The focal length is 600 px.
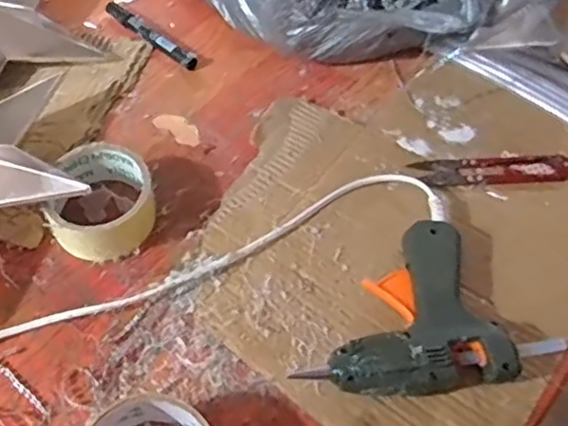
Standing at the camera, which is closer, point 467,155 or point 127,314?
point 127,314

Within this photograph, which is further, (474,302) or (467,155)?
(467,155)

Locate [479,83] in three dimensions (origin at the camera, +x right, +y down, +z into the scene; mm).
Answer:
(168, -117, 583)

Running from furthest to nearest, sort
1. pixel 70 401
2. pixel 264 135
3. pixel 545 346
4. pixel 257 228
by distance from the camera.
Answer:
pixel 264 135 → pixel 257 228 → pixel 545 346 → pixel 70 401

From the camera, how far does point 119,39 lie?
0.604 meters

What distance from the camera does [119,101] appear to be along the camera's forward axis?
55.3 centimetres

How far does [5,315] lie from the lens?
0.419 m

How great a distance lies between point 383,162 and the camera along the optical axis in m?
0.519

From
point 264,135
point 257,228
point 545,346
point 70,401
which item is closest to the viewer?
point 70,401

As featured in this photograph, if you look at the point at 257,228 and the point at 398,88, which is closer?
the point at 257,228

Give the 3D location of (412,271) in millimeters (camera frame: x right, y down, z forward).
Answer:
(83, 39, 436)

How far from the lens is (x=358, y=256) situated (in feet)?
1.522

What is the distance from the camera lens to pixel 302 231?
473 mm

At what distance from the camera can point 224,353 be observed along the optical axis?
0.416 meters

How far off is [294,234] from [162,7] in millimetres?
331

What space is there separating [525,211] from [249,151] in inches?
8.47

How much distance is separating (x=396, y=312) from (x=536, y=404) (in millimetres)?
95

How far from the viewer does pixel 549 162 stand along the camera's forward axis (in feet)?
1.709

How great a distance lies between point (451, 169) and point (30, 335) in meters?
0.352

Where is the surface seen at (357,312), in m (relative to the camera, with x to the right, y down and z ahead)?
(0.048, 0.069, 0.440)

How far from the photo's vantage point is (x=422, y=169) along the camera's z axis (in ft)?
1.695

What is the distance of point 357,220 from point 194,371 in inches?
6.71

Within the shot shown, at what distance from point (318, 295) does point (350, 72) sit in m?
0.246
